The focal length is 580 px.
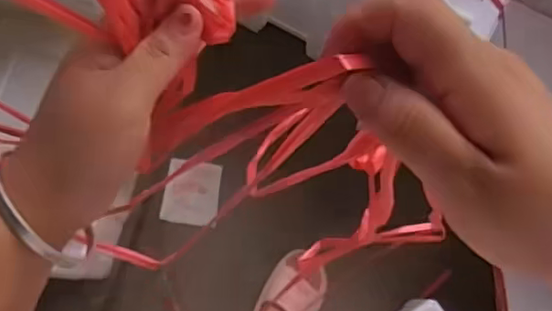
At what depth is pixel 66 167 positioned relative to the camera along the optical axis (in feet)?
0.81

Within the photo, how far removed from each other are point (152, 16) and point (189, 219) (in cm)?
107.6

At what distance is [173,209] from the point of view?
1.29 metres

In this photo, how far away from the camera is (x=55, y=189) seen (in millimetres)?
248

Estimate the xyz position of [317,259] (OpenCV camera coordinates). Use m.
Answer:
(0.060, 0.150, 0.886)

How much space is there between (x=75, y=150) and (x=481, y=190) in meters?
0.16

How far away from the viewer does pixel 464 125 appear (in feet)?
0.63

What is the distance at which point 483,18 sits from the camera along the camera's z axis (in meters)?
0.97

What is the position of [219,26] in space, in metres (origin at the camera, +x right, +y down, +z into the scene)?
(-0.027, -0.061, 0.267)

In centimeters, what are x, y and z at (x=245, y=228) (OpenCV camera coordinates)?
(-6.4, 14.4, 120.3)

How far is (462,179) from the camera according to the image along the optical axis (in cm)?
19.3

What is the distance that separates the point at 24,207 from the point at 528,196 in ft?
0.64

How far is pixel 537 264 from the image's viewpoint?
7.77 inches

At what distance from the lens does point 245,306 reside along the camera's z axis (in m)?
1.22

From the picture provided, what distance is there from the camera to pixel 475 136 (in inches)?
7.52
